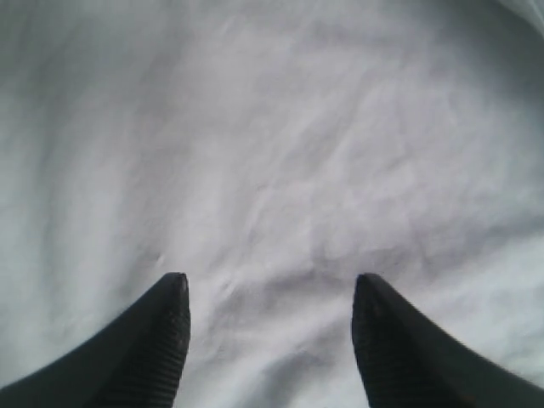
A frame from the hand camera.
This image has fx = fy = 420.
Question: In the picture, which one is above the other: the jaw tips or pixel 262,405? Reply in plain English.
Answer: In the picture, the jaw tips are above pixel 262,405.

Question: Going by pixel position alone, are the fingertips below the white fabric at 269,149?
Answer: Yes.

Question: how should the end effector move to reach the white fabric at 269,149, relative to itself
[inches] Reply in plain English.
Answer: 0.0 inches right, 1.0 inches up and 2.7 inches forward in the gripper frame.

